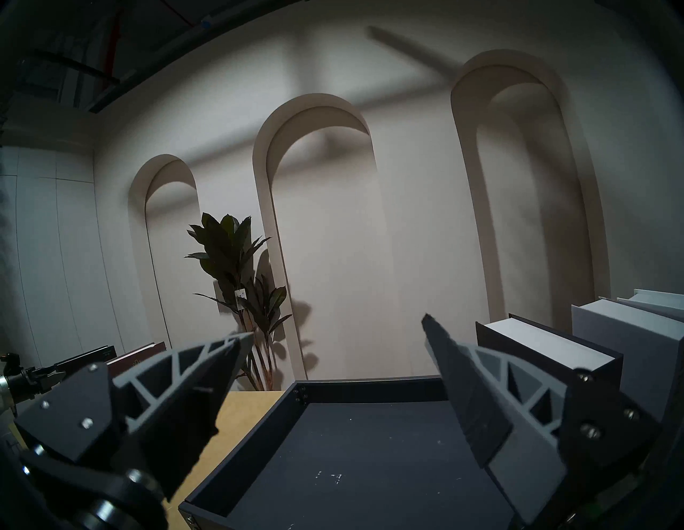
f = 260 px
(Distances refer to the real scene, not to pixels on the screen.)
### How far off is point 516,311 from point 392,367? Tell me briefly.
About 3.0 ft.

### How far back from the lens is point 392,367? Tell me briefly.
That's 5.9 ft.

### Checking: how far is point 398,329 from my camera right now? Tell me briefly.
I'd say 5.7 ft.

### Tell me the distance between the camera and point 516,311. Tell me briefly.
About 5.2 ft.

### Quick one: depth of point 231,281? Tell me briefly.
Depth: 5.3 ft.

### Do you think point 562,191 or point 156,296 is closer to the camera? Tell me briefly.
The closer one is point 562,191.

